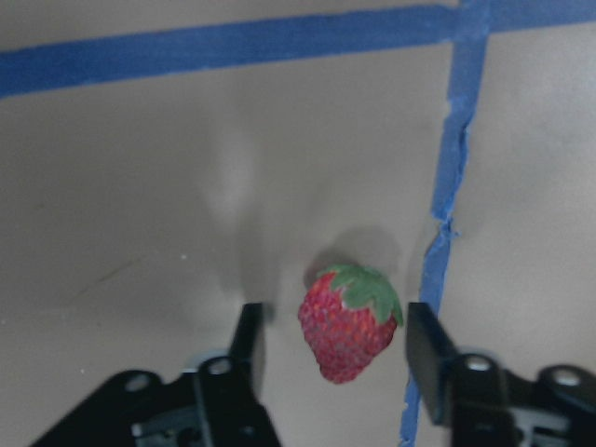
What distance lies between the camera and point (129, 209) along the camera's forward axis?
0.121 m

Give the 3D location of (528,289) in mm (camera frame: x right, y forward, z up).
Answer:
(92, 180, -28)

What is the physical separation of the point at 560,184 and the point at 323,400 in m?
0.130

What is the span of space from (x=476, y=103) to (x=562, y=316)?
125mm

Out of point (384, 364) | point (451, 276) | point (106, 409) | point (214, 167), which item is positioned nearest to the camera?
point (106, 409)

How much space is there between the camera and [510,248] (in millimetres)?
163

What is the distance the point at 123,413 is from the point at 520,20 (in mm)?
136

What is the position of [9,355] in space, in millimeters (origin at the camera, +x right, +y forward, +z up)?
(-97, 142, -44)

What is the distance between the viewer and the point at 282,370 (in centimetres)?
17.5

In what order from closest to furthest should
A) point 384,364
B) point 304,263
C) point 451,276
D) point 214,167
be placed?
point 214,167 < point 304,263 < point 451,276 < point 384,364

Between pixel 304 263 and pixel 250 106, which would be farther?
pixel 304 263

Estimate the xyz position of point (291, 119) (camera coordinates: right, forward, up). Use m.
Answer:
(-0.004, 0.116, 0.027)

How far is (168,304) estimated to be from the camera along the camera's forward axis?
0.469 ft

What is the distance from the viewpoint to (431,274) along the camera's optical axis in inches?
6.38

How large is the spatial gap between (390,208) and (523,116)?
0.158 ft

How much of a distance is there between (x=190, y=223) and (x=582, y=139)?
128mm

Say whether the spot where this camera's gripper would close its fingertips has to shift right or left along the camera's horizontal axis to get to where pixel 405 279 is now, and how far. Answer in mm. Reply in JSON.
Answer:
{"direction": "right", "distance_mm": 25}

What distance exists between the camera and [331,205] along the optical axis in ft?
0.441

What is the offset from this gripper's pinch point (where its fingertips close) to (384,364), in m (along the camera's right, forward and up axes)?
(0.022, 0.029, -0.023)

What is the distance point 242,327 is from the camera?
13.3cm

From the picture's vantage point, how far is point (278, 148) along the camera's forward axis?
4.73 inches

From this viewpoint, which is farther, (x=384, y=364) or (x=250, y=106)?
(x=384, y=364)

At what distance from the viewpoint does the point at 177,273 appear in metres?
0.137

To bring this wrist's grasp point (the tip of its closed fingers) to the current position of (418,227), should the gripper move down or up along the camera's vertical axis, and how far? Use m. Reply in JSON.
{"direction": "up", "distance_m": 0.037}

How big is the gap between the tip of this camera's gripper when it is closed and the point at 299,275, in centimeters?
2.7

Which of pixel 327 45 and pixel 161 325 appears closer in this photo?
pixel 327 45
